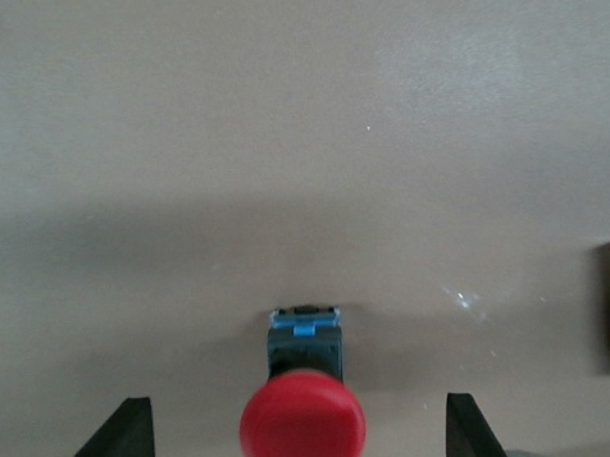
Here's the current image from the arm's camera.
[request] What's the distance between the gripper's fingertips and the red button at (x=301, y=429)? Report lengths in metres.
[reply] 0.015 m
